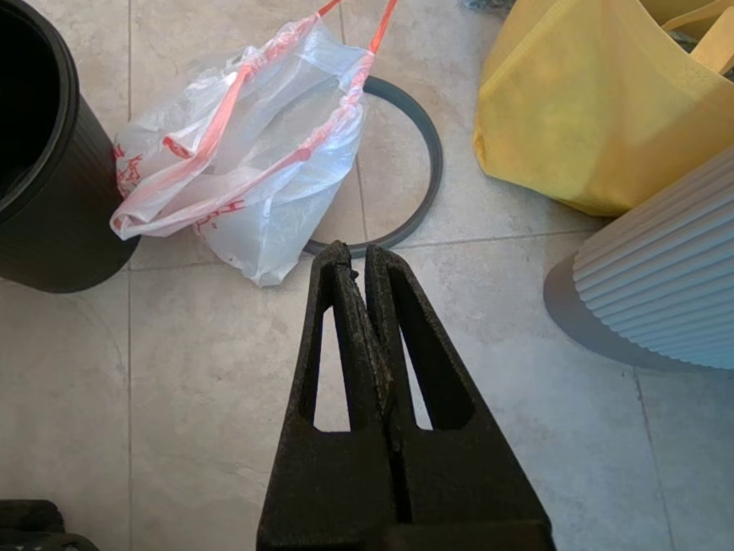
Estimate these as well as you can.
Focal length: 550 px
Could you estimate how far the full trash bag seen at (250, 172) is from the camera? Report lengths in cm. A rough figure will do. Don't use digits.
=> Fifty-four centimetres.
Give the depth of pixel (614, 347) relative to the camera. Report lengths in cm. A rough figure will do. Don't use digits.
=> Sixty-five centimetres.
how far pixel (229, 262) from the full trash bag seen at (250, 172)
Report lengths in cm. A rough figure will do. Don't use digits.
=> Thirteen centimetres.
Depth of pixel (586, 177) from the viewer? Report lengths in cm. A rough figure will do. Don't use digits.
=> Sixty centimetres.
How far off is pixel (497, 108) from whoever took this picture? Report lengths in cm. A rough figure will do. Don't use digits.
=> Sixty-six centimetres.
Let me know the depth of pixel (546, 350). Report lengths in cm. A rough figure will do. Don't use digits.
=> Sixty-eight centimetres.
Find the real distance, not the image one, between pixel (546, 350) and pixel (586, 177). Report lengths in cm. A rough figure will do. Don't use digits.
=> Twenty-one centimetres.
